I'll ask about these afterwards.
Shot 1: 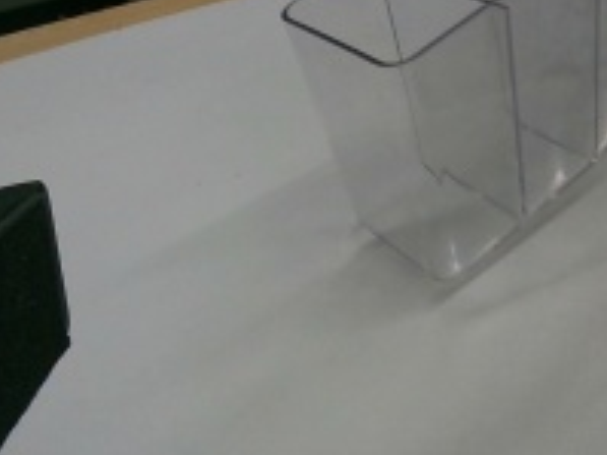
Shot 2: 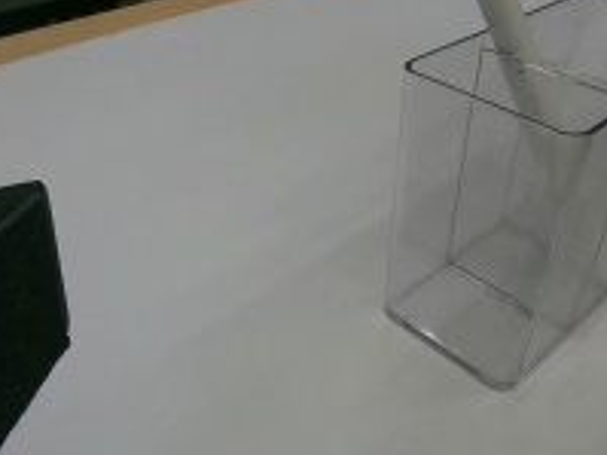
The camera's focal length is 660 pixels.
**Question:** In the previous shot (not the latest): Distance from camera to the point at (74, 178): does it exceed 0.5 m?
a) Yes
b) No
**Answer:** b) No

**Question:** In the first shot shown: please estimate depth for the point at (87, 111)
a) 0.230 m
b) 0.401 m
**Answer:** b) 0.401 m

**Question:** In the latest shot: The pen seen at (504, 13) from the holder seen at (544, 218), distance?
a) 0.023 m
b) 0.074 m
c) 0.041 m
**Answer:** b) 0.074 m

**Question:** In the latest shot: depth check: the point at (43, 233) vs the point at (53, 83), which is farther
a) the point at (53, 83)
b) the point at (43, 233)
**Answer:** a) the point at (53, 83)

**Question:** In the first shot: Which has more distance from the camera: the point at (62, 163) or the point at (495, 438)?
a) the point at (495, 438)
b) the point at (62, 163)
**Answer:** b) the point at (62, 163)

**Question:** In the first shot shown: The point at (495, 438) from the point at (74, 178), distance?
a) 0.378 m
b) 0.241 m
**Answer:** b) 0.241 m

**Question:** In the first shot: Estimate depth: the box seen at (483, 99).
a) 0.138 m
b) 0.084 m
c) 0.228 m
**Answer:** c) 0.228 m

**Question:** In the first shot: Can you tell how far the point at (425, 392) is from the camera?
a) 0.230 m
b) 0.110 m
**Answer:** a) 0.230 m

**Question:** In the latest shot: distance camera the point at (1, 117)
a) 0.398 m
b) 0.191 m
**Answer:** a) 0.398 m

